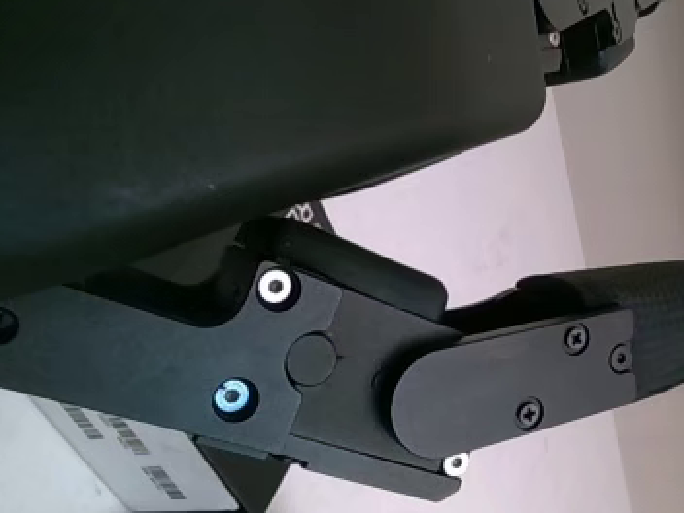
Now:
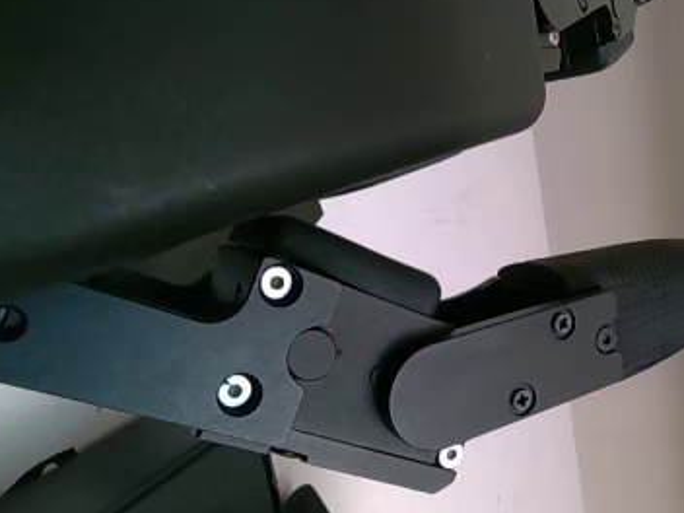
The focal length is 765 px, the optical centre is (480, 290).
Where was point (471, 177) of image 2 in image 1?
[504, 214]
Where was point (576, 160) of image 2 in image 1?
[607, 177]
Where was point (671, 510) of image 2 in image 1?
out of view
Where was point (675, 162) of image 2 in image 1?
out of view
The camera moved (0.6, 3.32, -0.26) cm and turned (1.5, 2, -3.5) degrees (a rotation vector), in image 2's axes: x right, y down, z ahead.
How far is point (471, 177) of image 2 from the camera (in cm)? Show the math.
In image 1: (504, 214)
Lens distortion: small
With the camera's turn undone = (504, 214) rotated by (-1.5, -2, 3.5) degrees = (481, 235)
Disparity in y = 235 − 177 = 58 px
Pixels from centre = 235 − 290 = -55 px
Depth = (focal length × move down − pixels from centre × move ahead) / disparity = (765 × 3.32 − (-55) × (-0.26)) / 58 = (2539.8 − 14.3) / 58 = 2525.5 / 58 = 43.5 cm
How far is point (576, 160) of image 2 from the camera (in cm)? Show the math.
In image 1: (607, 177)
Lens distortion: small
With the camera's turn undone = (607, 177) rotated by (-1.5, -2, 3.5) degrees = (585, 205)
Disparity in y = 205 − 160 = 45 px
Pixels from centre = 205 − 290 = -85 px
Depth = (focal length × move down − pixels from centre × move ahead) / disparity = (765 × 3.32 − (-85) × (-0.26)) / 45 = (2539.8 − 22.1) / 45 = 2517.7 / 45 = 55.9 cm
